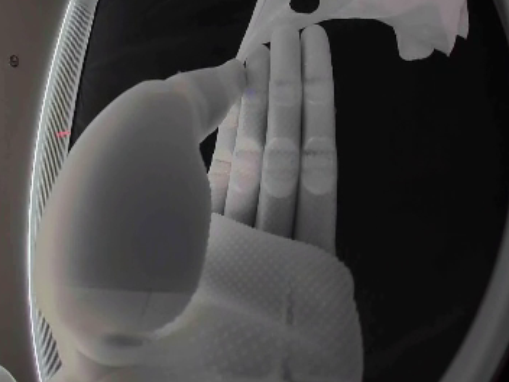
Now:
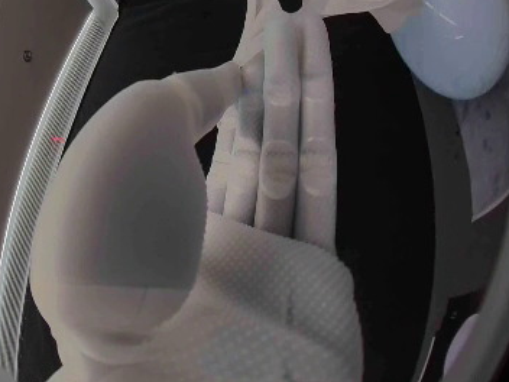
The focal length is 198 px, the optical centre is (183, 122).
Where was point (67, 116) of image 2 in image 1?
[67, 107]
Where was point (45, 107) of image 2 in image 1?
[43, 105]
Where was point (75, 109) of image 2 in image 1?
[74, 97]
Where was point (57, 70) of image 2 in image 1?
[47, 64]
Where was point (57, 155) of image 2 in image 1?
[64, 149]
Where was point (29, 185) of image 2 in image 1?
[43, 189]
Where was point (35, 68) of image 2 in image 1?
[24, 70]
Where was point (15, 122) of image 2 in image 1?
[15, 130]
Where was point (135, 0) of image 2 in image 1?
out of view
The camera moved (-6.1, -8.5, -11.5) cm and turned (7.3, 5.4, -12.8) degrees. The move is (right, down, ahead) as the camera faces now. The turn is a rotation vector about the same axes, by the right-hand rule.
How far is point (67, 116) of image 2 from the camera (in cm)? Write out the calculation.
In image 1: (67, 107)
Lens distortion: too large to triangulate
Estimated depth ~ 129.0 cm
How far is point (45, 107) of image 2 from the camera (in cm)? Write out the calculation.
In image 1: (43, 105)
Lens distortion: too large to triangulate
Estimated depth ~ 114.1 cm
